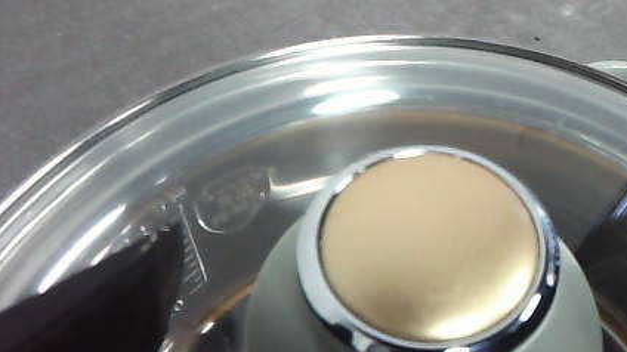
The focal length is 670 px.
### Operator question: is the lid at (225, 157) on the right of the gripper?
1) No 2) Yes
1

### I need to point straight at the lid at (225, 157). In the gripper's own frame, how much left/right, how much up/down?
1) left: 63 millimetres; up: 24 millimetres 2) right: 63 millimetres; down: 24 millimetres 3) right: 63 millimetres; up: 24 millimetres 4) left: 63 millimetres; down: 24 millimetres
4

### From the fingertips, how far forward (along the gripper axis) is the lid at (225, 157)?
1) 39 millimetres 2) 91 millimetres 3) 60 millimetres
2

